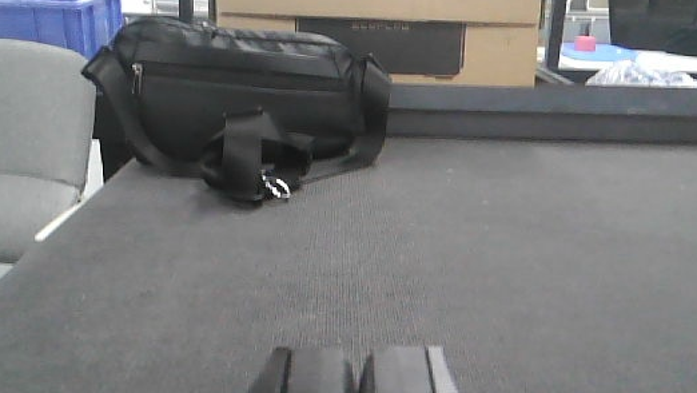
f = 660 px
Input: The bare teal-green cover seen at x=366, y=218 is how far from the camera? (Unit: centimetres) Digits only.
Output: Not in the image
Input: Where in the image can you see a blue bin?
Output: x=35, y=14
Input: Where in the image do you see a black bag, and how far from the camera (in centimetres)?
Output: x=233, y=100, 76.2 cm
